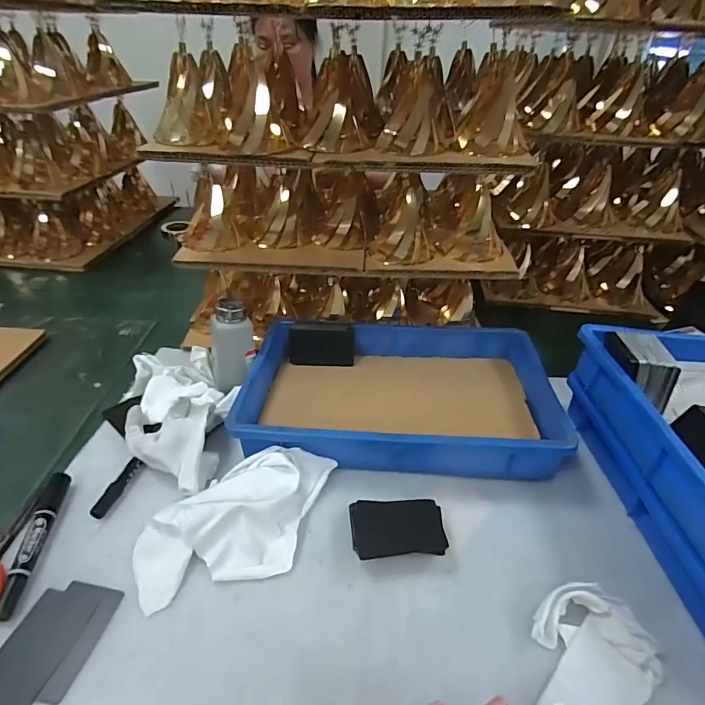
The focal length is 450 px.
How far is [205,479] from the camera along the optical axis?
498 mm

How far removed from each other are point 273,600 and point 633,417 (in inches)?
15.31

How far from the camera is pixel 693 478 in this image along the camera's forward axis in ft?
1.24

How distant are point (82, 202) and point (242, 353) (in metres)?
0.69

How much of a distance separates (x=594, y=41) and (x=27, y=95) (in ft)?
3.15

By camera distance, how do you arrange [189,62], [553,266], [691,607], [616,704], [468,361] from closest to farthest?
[616,704], [691,607], [189,62], [468,361], [553,266]

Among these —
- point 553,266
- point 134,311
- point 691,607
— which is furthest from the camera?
point 553,266

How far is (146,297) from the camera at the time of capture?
82.7cm

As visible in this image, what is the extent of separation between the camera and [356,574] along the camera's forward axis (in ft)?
1.39

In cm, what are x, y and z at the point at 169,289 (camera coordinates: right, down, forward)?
(-34.5, -11.8, 85.2)

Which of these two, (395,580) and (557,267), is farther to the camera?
(557,267)

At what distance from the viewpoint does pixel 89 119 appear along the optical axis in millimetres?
911

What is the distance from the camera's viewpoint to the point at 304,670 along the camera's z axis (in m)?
0.36

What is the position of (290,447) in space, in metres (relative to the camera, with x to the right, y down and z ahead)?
(-0.068, 0.104, 0.493)

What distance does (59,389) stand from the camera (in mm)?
609

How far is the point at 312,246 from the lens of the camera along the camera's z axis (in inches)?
26.18

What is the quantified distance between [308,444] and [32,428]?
346mm

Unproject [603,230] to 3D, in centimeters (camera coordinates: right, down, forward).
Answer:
(40.8, -19.9, 73.7)

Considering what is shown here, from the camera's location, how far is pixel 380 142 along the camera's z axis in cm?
56.2

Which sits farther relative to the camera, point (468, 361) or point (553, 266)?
point (553, 266)

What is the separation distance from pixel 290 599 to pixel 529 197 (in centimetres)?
69.1

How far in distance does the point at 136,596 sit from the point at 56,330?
49.5 cm
